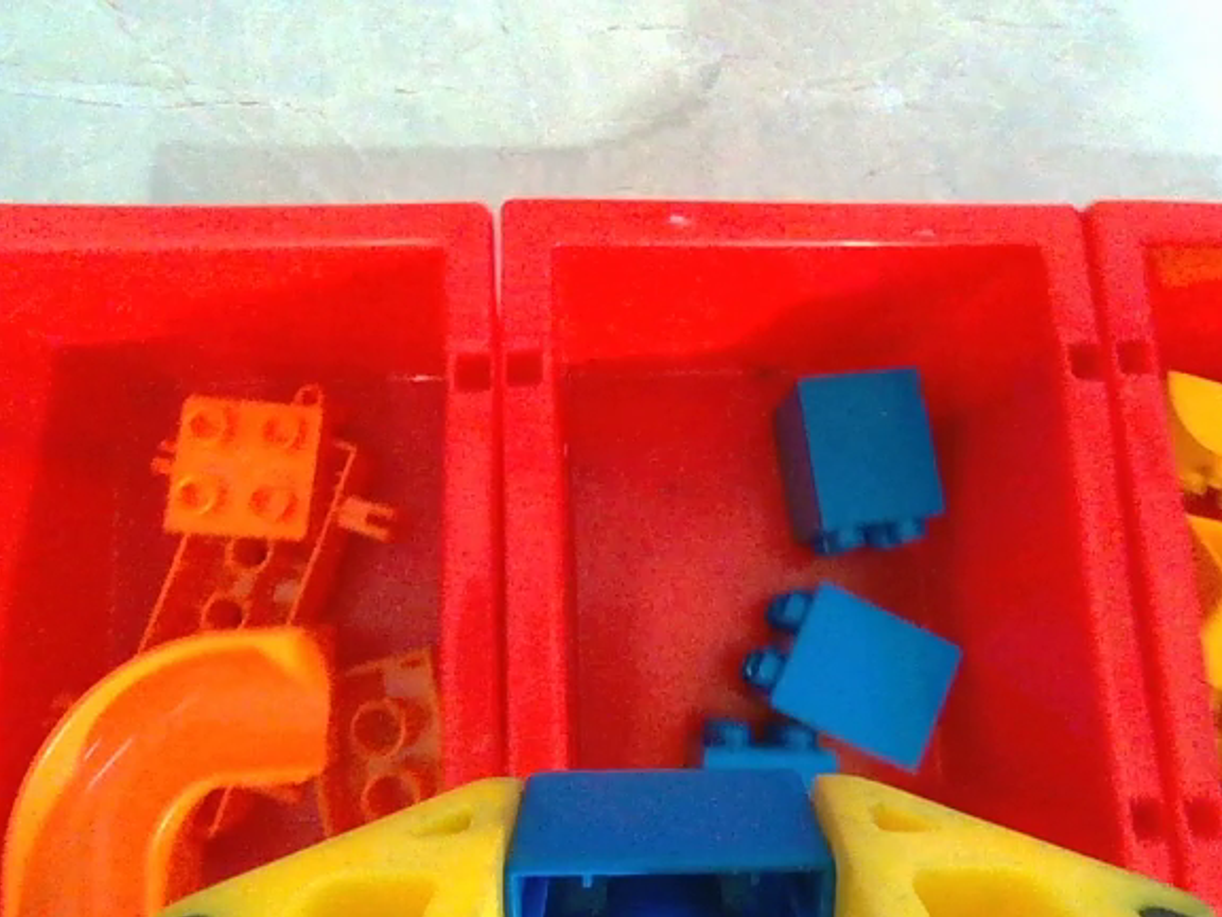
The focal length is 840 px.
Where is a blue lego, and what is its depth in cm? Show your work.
Position in the image: (856, 446)
Edges: (843, 375), (872, 547)
Apparent size = √((872 - 843)² + (547 - 375)²) = 174 px
Actual size ≈ 4.4 cm
Depth = focal length × actual size / apparent size = 840 × 4.4 / 174 = 21.2 cm
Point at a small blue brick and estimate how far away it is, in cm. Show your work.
Position in the image: (866, 678)
Edges: (791, 641), (939, 715)
Apparent size = √((939 - 791)² + (715 - 641)²) = 165 px
Actual size ≈ 4.0 cm
Depth = focal length × actual size / apparent size = 840 × 4.0 / 165 = 20.4 cm
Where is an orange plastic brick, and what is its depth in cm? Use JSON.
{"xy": [204, 712], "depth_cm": 17.8}
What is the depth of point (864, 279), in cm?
17.9
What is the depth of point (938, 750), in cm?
22.1
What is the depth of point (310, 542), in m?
0.198
